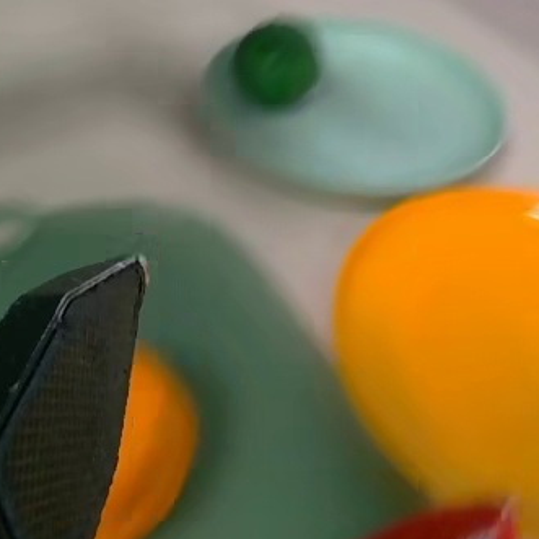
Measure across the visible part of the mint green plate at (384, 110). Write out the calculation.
Physical span ~ 19.7 cm
Edge pixels: (202, 92), (504, 122)
Span in the image = sqrt((504 - 202)**2 + (122 - 92)**2) = 303 px
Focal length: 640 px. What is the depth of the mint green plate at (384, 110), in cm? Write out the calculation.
Distance = focal length * physical span / span in the image = 640 * 19.7 / 303 = 41.6 cm
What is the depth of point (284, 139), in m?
0.40
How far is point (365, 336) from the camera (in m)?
0.29
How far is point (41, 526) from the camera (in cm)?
6.4
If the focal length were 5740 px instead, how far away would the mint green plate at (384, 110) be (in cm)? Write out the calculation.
Distance = focal length * physical span / span in the image = 5740 * 19.7 / 303 = 373.2 cm
